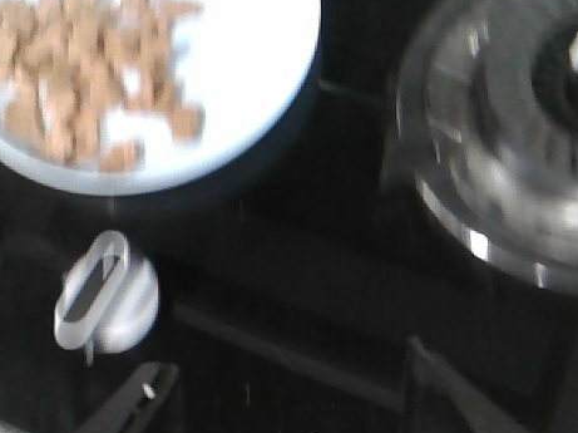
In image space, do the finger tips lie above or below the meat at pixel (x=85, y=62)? below
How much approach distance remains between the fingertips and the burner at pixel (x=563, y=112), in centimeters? around 17.3 centimeters
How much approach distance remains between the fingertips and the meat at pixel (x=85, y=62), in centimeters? around 22.6 centimeters
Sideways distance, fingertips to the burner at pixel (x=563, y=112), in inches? right: 4.7 inches
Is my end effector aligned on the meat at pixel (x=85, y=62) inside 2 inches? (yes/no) no
